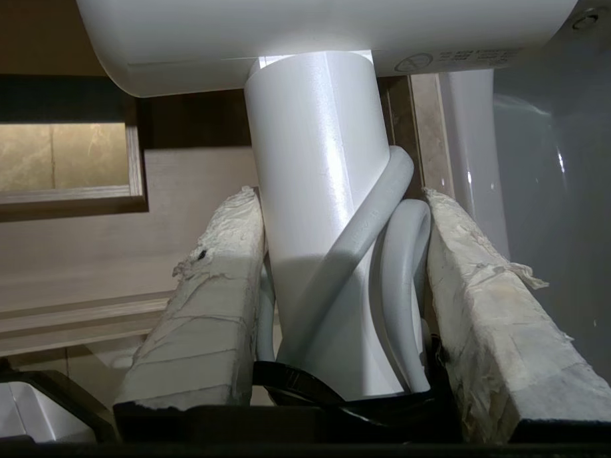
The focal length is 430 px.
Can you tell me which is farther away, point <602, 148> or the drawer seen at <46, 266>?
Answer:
Point <602, 148> lies farther out.
